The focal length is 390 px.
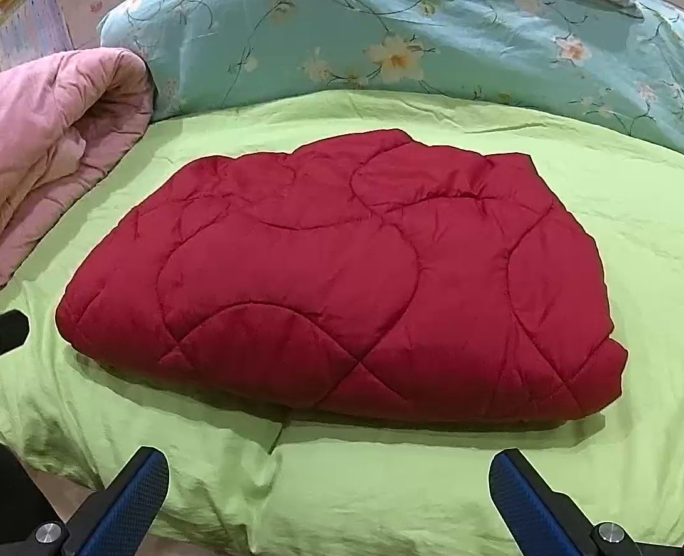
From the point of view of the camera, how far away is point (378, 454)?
9.37 inches

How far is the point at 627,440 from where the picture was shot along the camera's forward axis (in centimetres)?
19.8

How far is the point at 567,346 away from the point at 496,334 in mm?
47

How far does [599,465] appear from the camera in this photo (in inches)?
7.54

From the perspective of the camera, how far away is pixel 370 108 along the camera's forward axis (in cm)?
66.1

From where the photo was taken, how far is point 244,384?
0.26 m

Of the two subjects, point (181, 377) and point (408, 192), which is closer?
point (181, 377)

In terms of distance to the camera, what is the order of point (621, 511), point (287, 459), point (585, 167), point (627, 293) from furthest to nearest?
point (585, 167) → point (627, 293) → point (287, 459) → point (621, 511)

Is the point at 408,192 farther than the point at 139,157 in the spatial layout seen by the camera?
No

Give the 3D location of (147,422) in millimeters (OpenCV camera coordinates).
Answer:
(-173, 124, 293)

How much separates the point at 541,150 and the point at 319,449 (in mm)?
560

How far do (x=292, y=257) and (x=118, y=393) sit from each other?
0.717 feet

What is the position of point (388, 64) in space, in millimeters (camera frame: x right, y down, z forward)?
(87, -391, 623)

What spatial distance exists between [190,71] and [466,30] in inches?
21.62

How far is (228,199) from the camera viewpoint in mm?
359

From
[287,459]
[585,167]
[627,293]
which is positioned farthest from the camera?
[585,167]

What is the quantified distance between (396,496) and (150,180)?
66.0 cm

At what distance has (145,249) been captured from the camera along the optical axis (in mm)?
321

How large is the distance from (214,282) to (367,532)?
0.666 feet

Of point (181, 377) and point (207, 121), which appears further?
point (207, 121)

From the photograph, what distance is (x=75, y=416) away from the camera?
0.30 m

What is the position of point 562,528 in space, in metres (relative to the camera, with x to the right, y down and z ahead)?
(0.054, 0.056, 0.066)

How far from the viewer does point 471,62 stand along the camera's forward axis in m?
0.57
